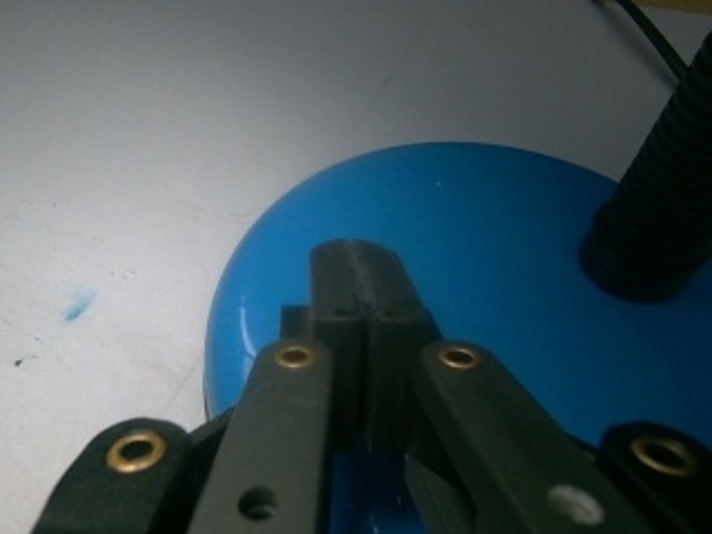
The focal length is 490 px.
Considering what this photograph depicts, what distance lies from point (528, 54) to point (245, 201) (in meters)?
0.161

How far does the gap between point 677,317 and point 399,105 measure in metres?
0.138

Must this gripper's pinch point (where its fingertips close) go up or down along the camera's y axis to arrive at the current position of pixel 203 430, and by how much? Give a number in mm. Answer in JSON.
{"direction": "down", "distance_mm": 16}

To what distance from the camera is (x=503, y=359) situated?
112mm

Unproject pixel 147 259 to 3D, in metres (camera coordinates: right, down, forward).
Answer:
(-0.071, -0.003, 0.160)

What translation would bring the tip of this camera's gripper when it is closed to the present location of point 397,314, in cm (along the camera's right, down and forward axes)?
(0.8, 0.1, -3.4)

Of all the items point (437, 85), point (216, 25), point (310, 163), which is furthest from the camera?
point (216, 25)

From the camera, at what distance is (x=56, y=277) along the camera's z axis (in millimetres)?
154

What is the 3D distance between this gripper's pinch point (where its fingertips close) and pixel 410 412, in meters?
0.041

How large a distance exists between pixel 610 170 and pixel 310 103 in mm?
124

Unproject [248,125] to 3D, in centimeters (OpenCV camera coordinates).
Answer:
(-4.7, -6.1, 20.5)

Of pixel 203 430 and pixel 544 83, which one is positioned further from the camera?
pixel 544 83

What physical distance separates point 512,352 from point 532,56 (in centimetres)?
18.2

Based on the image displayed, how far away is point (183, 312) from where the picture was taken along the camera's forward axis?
5.79 inches

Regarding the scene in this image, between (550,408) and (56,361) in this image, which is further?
(56,361)

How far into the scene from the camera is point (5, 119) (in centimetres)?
20.6

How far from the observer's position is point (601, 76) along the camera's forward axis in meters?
0.229

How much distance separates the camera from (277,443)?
0.180 feet

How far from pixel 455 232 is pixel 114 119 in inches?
6.44

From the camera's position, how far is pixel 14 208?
0.173 m

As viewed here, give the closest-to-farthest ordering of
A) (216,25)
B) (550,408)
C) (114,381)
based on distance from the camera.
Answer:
(550,408)
(114,381)
(216,25)

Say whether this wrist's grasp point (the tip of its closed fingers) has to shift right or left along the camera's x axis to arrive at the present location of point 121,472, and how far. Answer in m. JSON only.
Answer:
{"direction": "left", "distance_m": 0.024}

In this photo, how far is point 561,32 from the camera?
10.05 inches

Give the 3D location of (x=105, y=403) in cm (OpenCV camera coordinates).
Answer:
(-7.0, 3.8, 12.8)

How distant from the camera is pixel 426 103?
0.216 meters

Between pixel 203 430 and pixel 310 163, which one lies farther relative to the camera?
pixel 310 163

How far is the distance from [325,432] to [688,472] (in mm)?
40
